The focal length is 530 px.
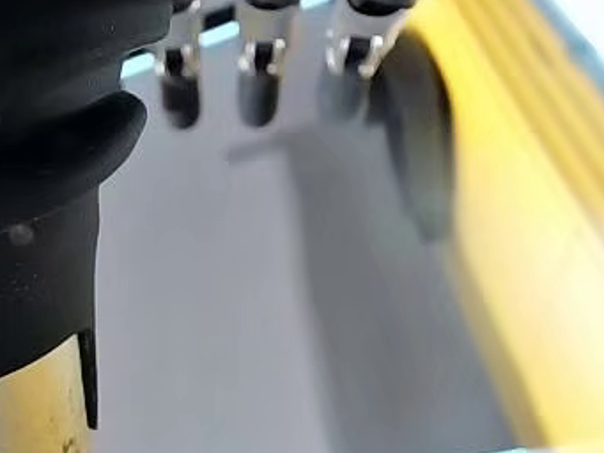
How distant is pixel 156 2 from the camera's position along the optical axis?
6.7cm

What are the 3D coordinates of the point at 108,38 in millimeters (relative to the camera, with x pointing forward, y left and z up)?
(59, 22, 22)

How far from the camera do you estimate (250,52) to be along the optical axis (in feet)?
0.53

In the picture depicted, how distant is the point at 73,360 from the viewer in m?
0.08

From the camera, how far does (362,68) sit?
168 mm

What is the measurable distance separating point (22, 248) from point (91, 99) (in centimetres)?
2.0

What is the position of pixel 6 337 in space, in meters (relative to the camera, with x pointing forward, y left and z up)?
(0.067, 0.039, -0.015)

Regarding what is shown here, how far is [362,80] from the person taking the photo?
0.17 metres

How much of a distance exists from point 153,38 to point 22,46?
0.87 inches

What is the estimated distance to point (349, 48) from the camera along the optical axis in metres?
0.16

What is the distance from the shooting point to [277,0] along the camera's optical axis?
5.37 inches

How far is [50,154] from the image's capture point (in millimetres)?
57

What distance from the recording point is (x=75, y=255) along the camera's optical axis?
0.228ft

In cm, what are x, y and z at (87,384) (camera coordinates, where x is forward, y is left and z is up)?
(8.7, 3.5, -2.7)
